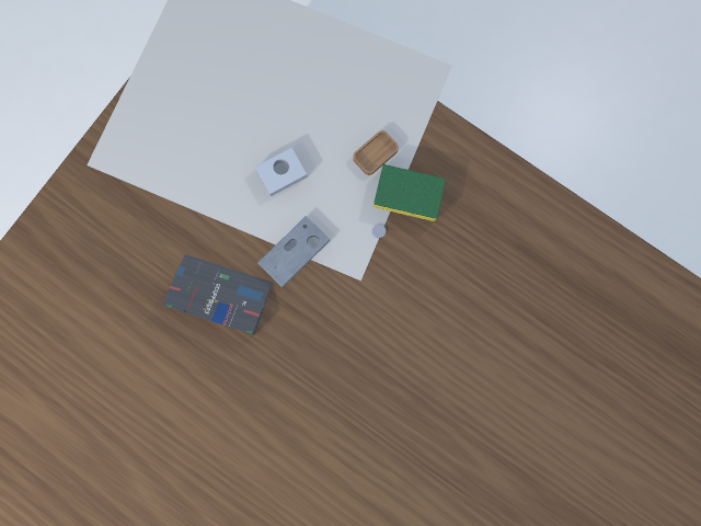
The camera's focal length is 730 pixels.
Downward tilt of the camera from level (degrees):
82
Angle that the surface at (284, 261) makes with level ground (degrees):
0
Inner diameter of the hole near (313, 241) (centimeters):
2.0
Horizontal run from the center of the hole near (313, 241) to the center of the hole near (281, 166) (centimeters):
12.9
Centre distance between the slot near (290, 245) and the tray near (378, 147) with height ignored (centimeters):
20.2
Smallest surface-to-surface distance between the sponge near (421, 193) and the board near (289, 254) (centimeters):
8.8
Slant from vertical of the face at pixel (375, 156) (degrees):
89
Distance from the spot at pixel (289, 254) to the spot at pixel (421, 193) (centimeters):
22.7
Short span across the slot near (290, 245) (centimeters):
1.2
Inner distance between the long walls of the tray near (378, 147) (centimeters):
3.7
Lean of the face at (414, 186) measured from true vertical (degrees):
90
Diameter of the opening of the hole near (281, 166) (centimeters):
2.5
